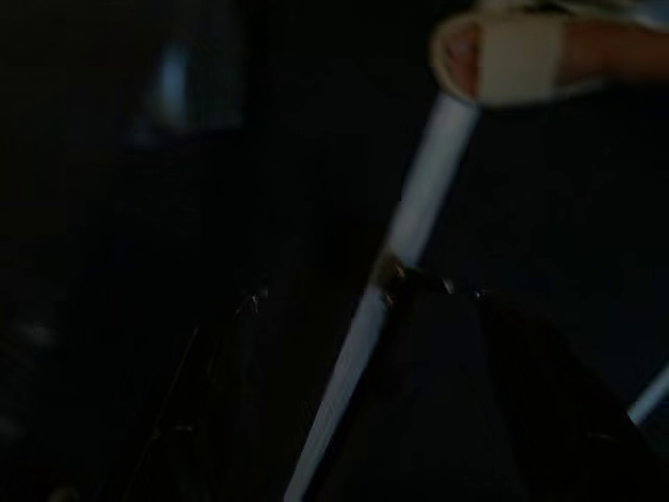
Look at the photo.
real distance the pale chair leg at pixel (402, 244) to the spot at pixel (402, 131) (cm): 16.7
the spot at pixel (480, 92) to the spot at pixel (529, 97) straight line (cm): 7.0
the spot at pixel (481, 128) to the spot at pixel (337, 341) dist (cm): 40.0
